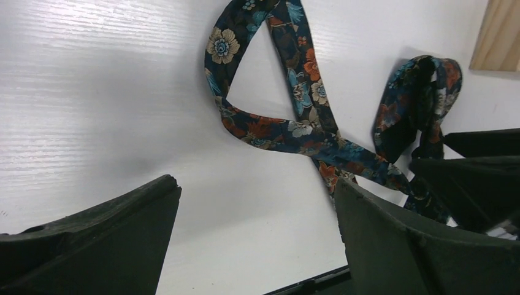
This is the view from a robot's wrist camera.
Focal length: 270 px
Prompt: How far does the camera sit from the fabric at column 308, row 136 in centimeters? Round it.
Response: Estimated at 21 centimetres.

Prompt: How far left/right must the TCP travel to sit in line with the fabric at column 308, row 136 in centimeters? Round it.
Response: For the fabric at column 308, row 136: 4 centimetres to the right.

